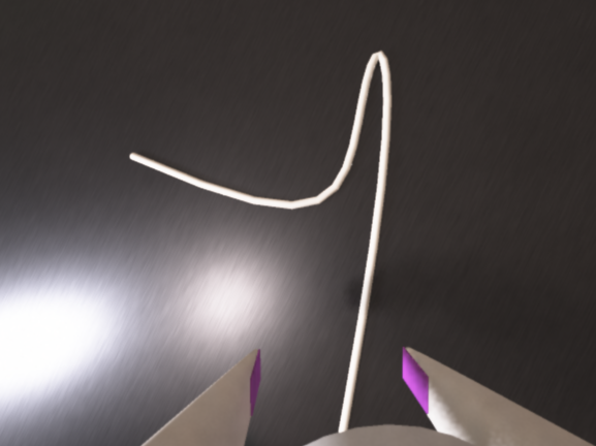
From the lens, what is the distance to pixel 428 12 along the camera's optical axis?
0.229m

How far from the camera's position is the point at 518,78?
0.709 ft

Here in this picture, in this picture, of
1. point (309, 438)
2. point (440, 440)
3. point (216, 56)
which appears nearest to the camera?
point (440, 440)

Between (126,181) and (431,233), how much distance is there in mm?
246

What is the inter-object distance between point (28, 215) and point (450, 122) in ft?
1.173

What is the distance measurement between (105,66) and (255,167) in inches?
6.56

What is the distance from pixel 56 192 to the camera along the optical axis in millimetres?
266

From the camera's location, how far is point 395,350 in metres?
0.215

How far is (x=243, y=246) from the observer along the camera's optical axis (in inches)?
9.34

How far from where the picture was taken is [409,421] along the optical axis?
21.0 cm

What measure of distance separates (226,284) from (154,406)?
0.112 meters

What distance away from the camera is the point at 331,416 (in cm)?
21.8

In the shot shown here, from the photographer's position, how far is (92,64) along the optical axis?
27.1 cm

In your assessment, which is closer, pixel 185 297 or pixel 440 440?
pixel 440 440

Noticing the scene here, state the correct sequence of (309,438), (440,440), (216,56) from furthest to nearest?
(216,56), (309,438), (440,440)

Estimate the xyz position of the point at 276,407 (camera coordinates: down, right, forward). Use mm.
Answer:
(136, -16, 224)

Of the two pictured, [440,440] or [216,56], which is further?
[216,56]

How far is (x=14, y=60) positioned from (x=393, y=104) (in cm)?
34.3

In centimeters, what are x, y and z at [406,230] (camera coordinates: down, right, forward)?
(0.6, 7.9, 22.0)

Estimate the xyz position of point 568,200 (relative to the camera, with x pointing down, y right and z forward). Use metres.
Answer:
(-0.015, 0.183, 0.205)

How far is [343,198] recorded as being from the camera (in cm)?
22.8

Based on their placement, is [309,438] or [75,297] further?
[75,297]

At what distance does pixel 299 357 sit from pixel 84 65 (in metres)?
0.310
